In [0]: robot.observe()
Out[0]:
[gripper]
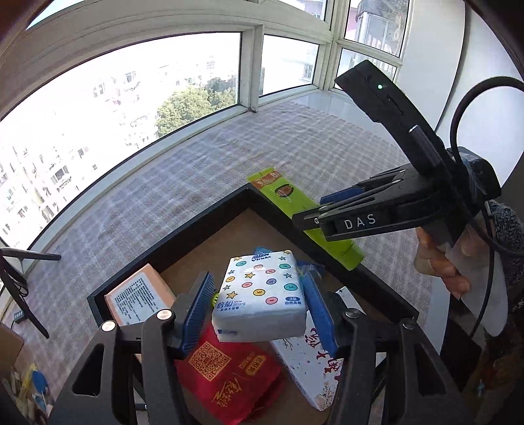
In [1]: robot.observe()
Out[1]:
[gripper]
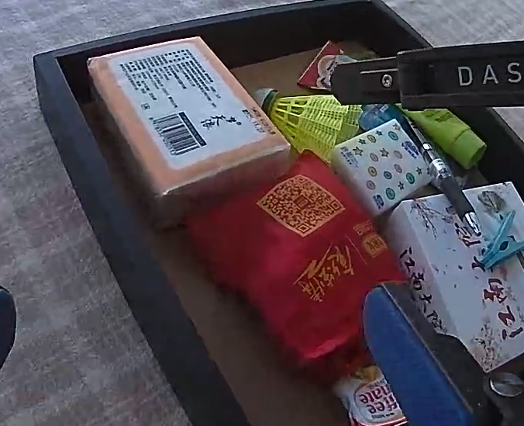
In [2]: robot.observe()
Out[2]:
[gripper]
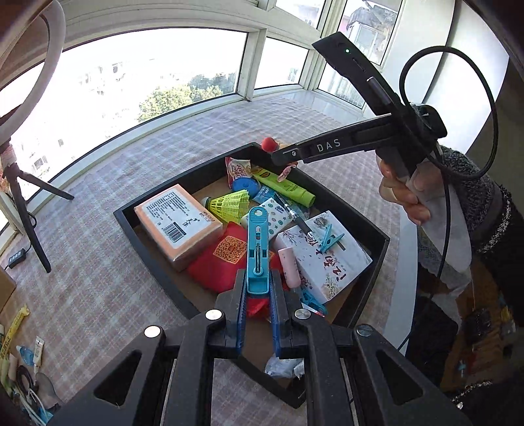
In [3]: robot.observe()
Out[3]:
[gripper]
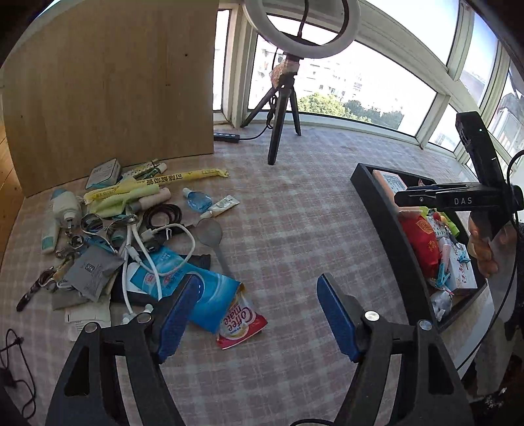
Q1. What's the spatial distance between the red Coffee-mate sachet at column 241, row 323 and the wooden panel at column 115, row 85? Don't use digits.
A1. Four hundred twenty-seven millimetres.

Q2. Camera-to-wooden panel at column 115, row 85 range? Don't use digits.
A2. Two hundred twenty-five millimetres.

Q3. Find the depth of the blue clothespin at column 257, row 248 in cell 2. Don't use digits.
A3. One hundred fourteen millimetres.

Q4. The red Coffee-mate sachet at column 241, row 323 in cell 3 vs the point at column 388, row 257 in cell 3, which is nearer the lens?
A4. The red Coffee-mate sachet at column 241, row 323 in cell 3.

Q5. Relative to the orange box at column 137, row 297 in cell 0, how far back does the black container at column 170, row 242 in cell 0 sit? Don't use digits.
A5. Sixty-four millimetres.

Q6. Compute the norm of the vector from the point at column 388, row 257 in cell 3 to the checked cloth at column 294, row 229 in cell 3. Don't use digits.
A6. One hundred seventy-six millimetres.

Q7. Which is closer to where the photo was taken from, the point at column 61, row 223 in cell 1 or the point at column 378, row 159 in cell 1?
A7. The point at column 61, row 223 in cell 1.

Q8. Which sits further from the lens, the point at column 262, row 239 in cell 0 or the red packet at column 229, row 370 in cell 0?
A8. The point at column 262, row 239 in cell 0.

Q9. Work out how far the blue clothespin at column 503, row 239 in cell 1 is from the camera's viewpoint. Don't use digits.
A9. Two hundred eighty-three millimetres.

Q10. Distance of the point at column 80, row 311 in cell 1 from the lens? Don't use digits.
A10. Two hundred forty-one millimetres.

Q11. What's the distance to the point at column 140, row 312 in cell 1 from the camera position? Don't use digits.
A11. Two hundred thirty-four millimetres.

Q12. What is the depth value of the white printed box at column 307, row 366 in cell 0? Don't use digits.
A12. One hundred seventy-six millimetres.

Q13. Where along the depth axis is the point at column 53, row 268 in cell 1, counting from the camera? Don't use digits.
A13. Two hundred forty-nine millimetres.

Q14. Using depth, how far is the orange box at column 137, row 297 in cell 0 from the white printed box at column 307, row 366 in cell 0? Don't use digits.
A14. Two hundred thirteen millimetres.

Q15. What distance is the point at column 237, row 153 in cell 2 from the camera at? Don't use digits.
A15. Three hundred ninety-eight millimetres.

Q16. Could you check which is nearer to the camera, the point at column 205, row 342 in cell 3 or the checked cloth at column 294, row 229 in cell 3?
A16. The point at column 205, row 342 in cell 3.

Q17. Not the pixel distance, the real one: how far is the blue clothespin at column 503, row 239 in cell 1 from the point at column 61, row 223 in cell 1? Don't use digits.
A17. Two hundred seventy-eight millimetres.

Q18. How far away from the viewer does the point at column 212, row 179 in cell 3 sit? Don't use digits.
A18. Three hundred forty-two millimetres.

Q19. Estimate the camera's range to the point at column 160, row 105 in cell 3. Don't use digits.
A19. Two hundred eighty-six millimetres.

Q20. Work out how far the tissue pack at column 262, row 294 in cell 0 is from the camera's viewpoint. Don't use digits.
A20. One hundred seven millimetres.

